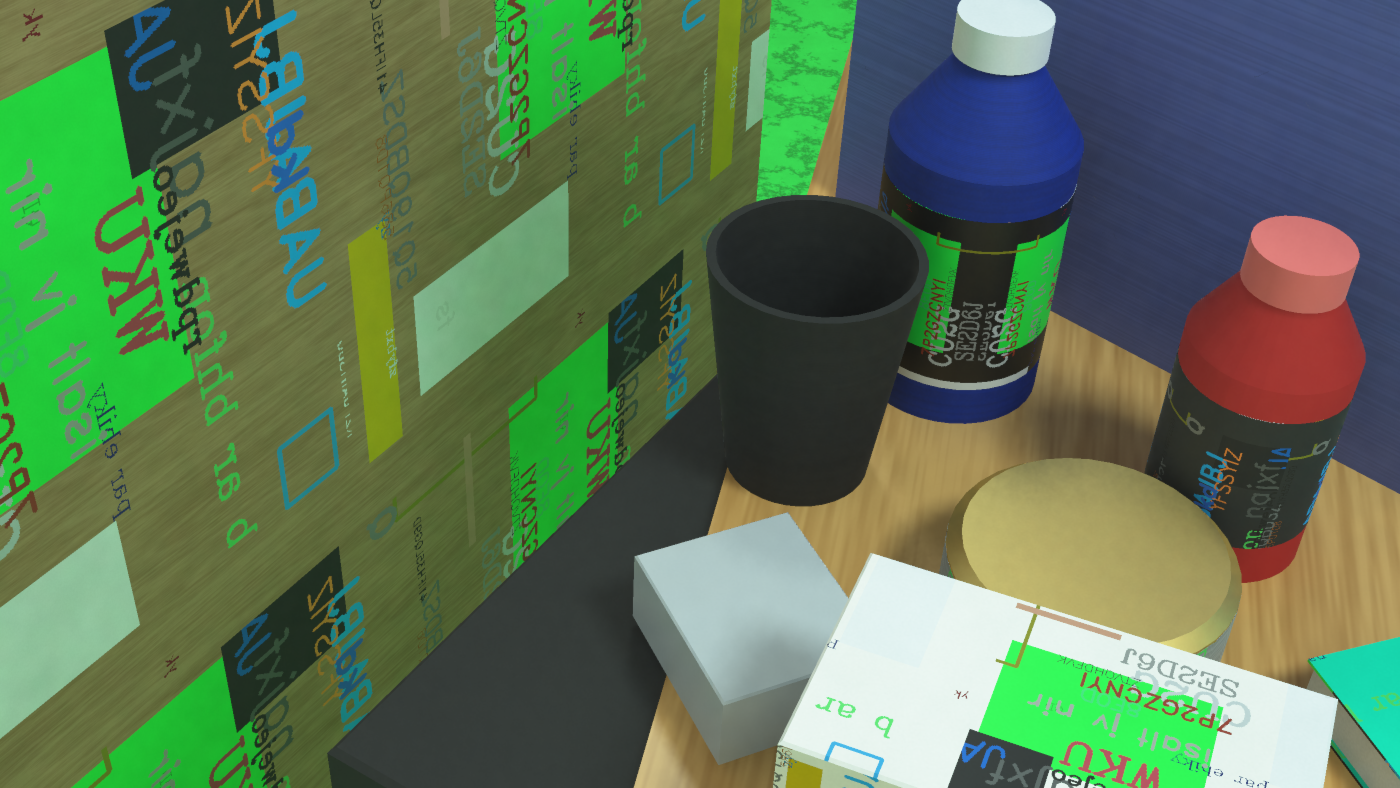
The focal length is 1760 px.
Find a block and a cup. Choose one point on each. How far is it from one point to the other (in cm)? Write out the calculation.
Block: pixel (738, 627), depth ≈ 48.9 cm
Cup: pixel (809, 366), depth ≈ 52.0 cm
Gap in the image plane ≈ 7.6 cm
Depth gap = 52.0 − 48.9 = 3.1 cm
Distance = √(gap in the image plane² + depth gap²) = √(7.6² + 3.1²) = 8.2 cm
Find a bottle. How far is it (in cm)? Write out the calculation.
Pixel: (1264, 390)
Edge pixels: (1212, 519), (1318, 221)
Apparent size = √((1318 − 1212)² + (519 − 221)²) = 316 px
Actual size ≈ 9.5 cm
Distance from the camera = focal length × actual size / apparent size = 1760 × 9.5 / 316 = 52.9 cm
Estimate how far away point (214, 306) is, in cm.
87.8
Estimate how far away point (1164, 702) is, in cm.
40.9
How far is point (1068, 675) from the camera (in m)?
0.41
